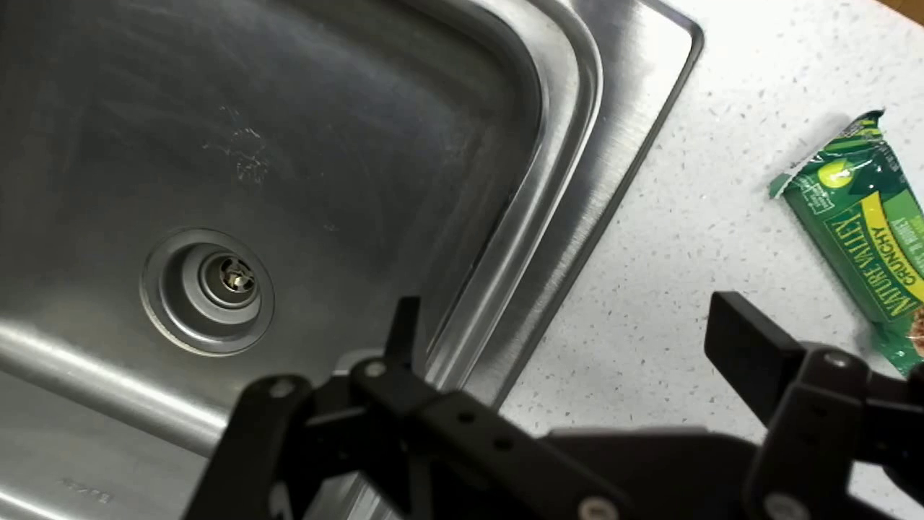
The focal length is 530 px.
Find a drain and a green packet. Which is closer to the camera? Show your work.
Drain: at (206, 287), depth: about 46.9 cm
Green packet: at (848, 196), depth: about 24.5 cm
Depths: 24.5 < 46.9
Closer to the camera: green packet
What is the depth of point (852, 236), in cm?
25.0
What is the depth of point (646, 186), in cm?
26.9
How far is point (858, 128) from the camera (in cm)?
24.2
